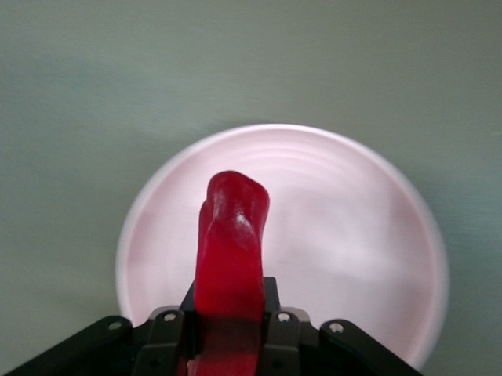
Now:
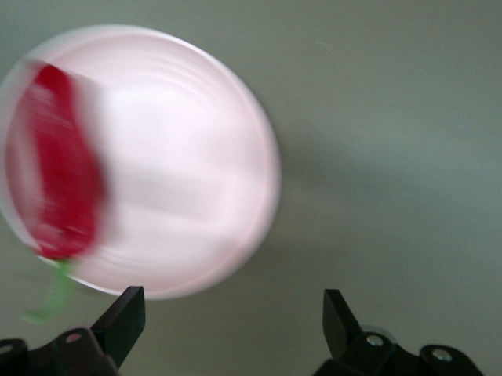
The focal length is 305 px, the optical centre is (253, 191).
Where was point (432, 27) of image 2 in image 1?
out of view
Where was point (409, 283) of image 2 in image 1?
out of view
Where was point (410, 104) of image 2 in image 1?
out of view
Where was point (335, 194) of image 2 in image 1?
[486, 307]
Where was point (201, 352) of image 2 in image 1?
out of view
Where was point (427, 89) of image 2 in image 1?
out of view
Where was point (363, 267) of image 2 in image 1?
out of view
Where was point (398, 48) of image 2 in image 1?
out of view
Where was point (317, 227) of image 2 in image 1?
[459, 346]
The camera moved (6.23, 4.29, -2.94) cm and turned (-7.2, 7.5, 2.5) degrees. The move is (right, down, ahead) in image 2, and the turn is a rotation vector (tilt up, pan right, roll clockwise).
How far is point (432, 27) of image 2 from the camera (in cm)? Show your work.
Match in image 1: out of view, so can't triangulate
Depth by eye ≈ 23.5 cm
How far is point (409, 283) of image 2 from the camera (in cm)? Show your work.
Match in image 1: out of view, so can't triangulate
Depth by eye ≈ 29.0 cm
